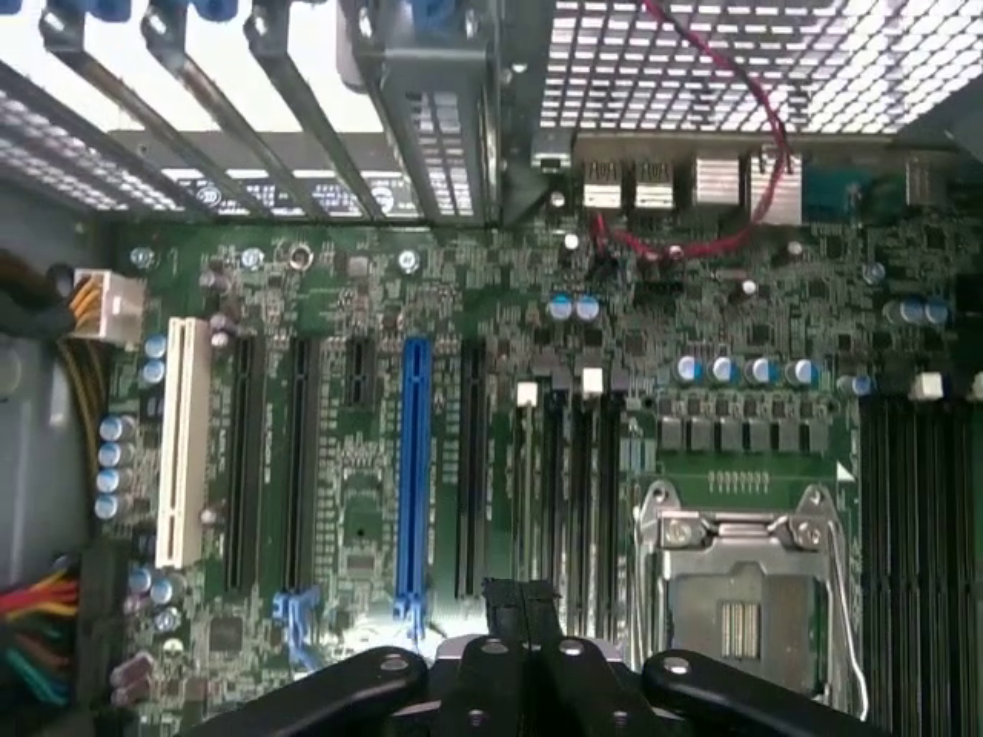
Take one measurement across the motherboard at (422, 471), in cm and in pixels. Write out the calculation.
Actual span ≈ 27.0 cm
Endpoints: (105, 481), (861, 458)
Span in the image = √((861 - 105)² + (481 - 458)²) = 756 px
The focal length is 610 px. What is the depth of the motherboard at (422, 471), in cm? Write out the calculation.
Depth = focal length × actual span / span in the image = 610 × 27.0 / 756 = 21.8 cm
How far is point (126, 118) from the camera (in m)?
0.147
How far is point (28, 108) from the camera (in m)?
0.142
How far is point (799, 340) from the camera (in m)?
0.220
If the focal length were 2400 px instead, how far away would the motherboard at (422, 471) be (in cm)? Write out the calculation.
Depth = focal length × actual span / span in the image = 2400 × 27.0 / 756 = 85.7 cm
